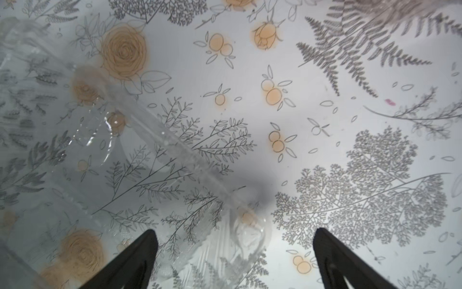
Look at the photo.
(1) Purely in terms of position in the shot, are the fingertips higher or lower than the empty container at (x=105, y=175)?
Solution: lower
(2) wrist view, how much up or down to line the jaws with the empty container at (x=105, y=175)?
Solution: up by 0.1cm
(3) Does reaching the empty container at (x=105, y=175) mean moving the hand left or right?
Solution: left
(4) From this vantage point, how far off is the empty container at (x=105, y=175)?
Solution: 14.2cm
